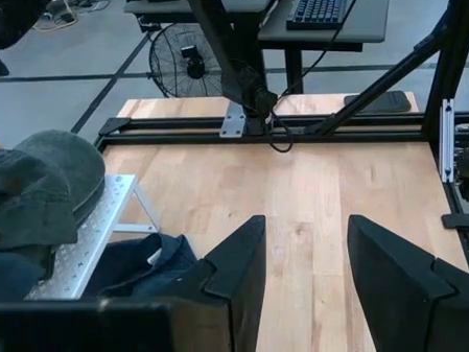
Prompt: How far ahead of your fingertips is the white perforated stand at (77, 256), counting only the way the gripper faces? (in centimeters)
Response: About 26.3 centimeters.

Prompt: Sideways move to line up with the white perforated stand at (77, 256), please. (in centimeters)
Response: Roughly 26.0 centimeters to the left.

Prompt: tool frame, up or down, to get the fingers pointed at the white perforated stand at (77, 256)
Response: Shift down.

